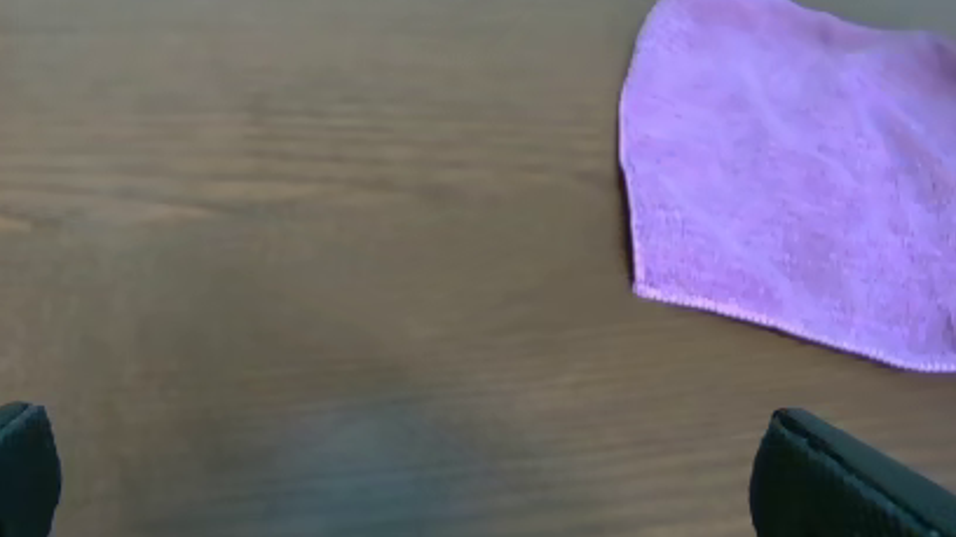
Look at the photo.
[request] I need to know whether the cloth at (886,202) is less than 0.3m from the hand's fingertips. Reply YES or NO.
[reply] NO.
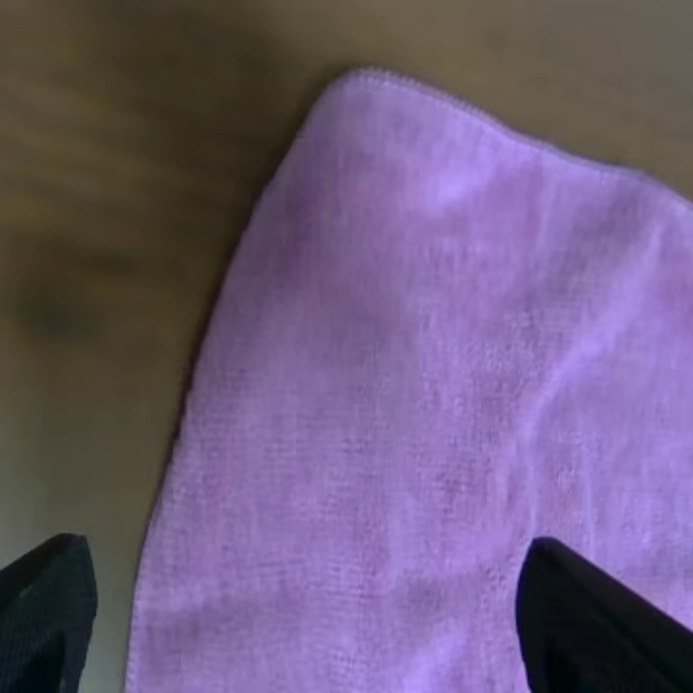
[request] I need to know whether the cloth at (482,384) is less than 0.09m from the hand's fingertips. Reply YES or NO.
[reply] NO.
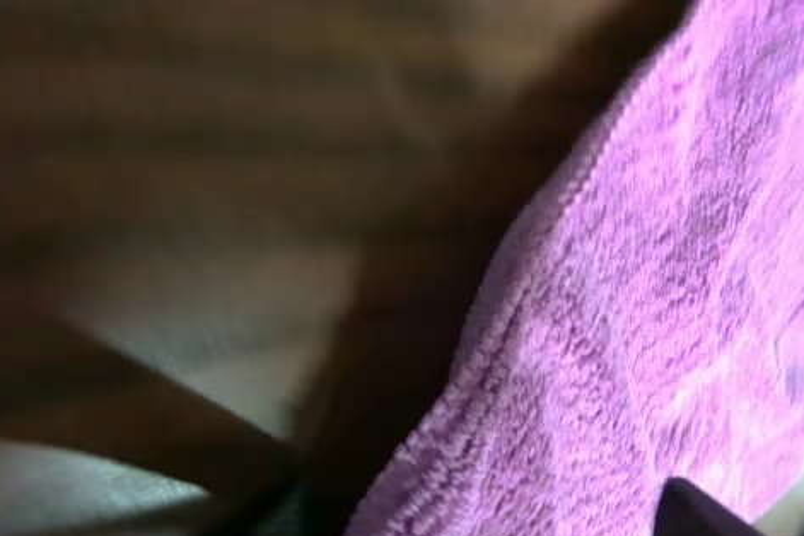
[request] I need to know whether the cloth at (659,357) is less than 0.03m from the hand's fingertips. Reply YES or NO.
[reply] NO.
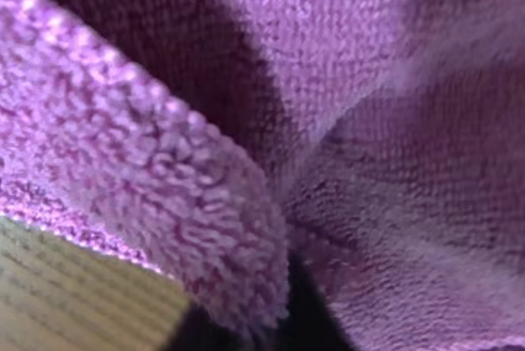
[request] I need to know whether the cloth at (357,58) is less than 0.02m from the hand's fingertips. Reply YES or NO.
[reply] NO.
